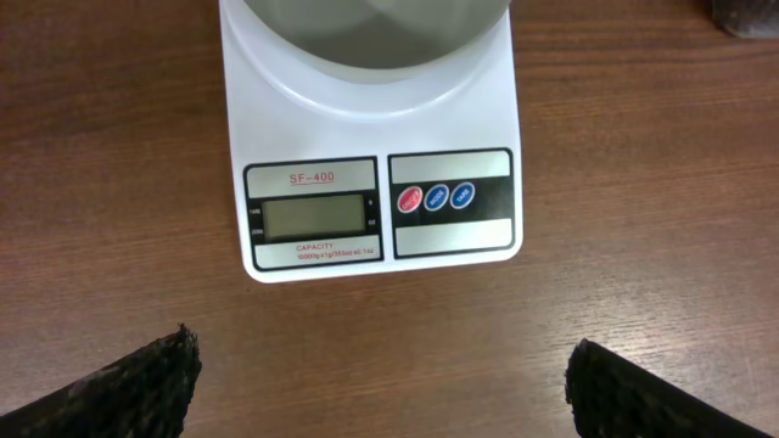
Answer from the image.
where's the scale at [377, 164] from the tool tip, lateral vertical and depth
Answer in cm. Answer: 0.6 cm to the left, 0.6 cm up, 12.8 cm forward
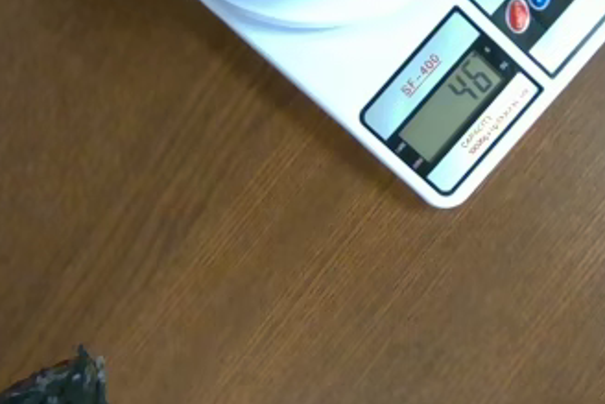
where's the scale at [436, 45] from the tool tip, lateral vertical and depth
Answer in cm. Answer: 1.9 cm to the right, 1.1 cm up, 20.0 cm forward
